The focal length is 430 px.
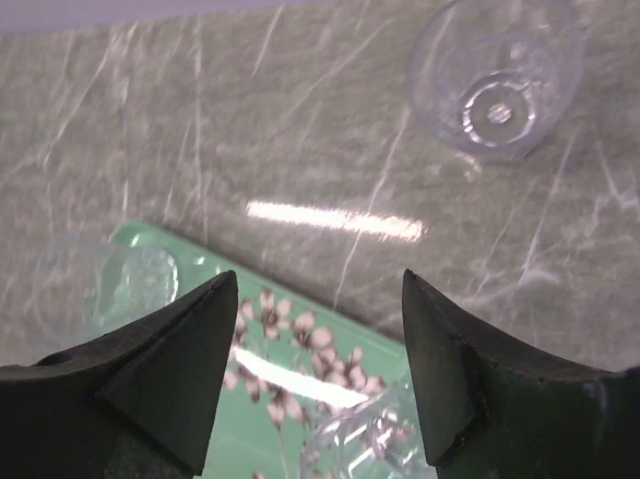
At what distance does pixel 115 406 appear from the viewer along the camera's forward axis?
6.9cm

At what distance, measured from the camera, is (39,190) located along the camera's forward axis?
20.15 inches

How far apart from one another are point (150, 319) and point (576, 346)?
265mm

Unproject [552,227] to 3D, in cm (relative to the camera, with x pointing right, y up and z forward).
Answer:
(15.0, 0.8, 27.1)

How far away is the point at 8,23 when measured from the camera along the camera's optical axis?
53.1cm

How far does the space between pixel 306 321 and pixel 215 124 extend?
0.20 meters

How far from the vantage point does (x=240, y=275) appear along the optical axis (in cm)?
37.4

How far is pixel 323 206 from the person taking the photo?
0.34 meters

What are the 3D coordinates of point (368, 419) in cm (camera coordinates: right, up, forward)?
(3.6, -13.5, 32.2)

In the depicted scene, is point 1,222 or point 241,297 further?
point 1,222

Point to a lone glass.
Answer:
[497, 71]

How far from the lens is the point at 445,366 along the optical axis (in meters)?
0.09

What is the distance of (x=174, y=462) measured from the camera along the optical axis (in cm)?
9.4

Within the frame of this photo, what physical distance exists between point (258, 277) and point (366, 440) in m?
0.15

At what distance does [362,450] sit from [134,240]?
290 millimetres

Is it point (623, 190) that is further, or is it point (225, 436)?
point (225, 436)

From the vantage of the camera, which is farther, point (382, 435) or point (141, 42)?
point (141, 42)

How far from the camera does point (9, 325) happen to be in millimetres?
536
